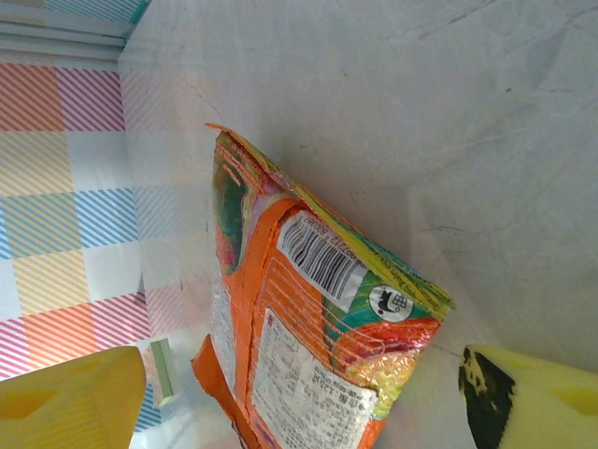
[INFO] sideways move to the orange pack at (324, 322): Right: 0.7 cm
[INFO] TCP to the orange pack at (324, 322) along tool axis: 1.8 cm
